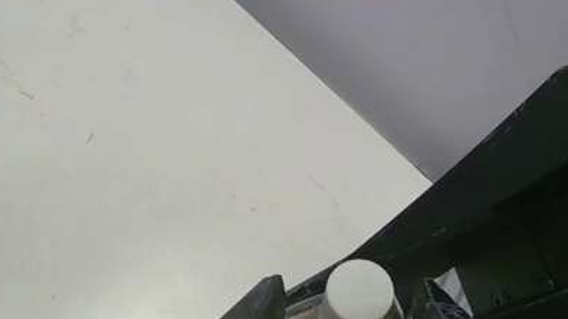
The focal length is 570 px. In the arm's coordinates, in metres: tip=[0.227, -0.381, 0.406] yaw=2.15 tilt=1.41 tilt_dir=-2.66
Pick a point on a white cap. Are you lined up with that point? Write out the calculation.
White cap: pixel (358, 299)
Going straight down, the gripper lands at: (347, 287)
Error right in the image ≈ -0.004 m
Error up in the image ≈ -0.008 m
Image right, in the arm's axes = (cos(yaw), sin(yaw)) = (cos(2.15), sin(2.15)) = (-0.547, 0.837)
Image up, in the arm's axes = (-sin(yaw), cos(yaw)) = (-0.837, -0.547)
Move = error right × image right + error up × image up = -0.004 × (-0.547, 0.837) + (-0.008) × (-0.837, -0.547) = (0.009, 0.001) m
Target = tip + move = (0.227, -0.381) + (0.009, 0.001) = (0.236, -0.380) m
Length of the move = √(0.009² + 0.001²) = 0.009 m
Lined up (within 0.02 m)? 0.009 < 0.02, so yes
